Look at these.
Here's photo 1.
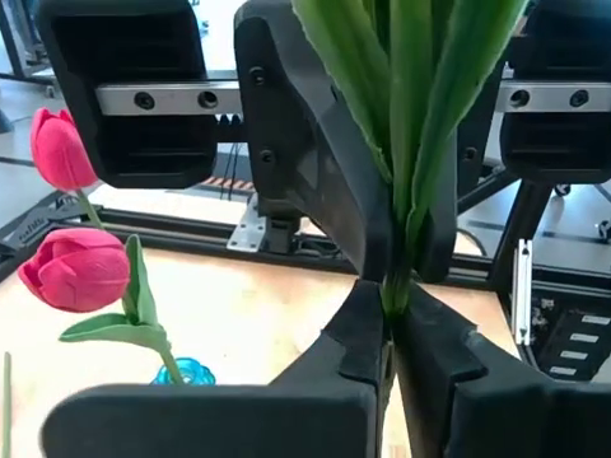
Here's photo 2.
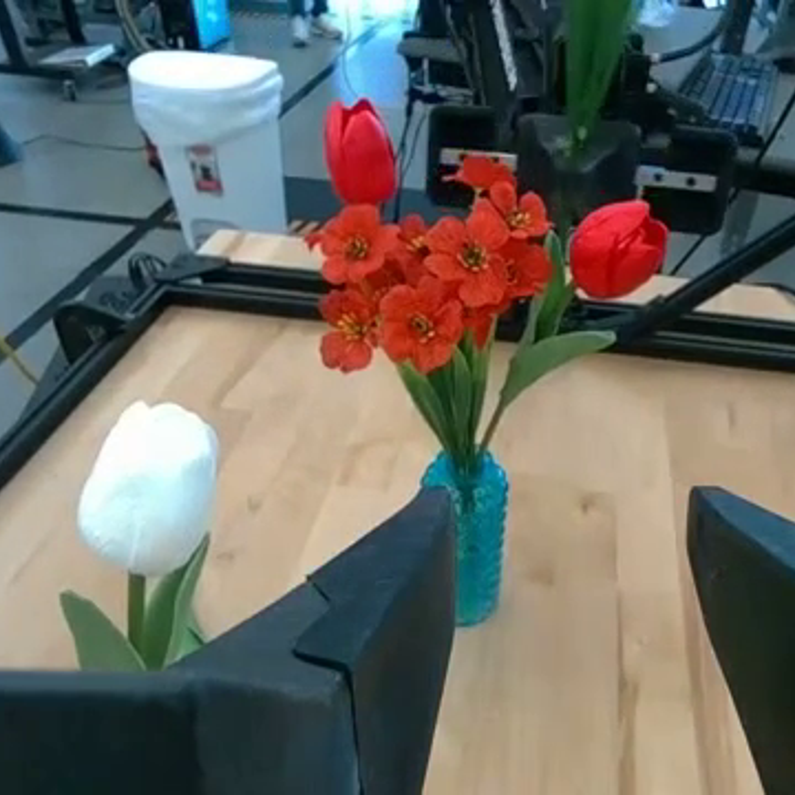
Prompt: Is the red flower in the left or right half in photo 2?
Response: Right

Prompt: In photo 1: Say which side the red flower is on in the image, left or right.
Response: Left

